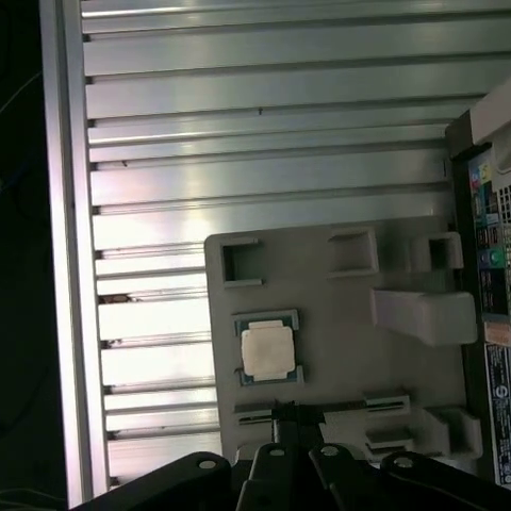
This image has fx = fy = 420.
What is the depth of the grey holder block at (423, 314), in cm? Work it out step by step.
Actual size ~ 2.8 cm
Opposite edges: (423, 342), (424, 293)
Size in pixels = sqrt((424 - 423)**2 + (342 - 293)**2) = 49 px
Depth = focal length * actual size / size in pixels = 420 * 2.8 / 49 = 24.0 cm
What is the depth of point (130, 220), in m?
0.373
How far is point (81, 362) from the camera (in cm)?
37.0
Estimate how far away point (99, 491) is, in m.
0.362
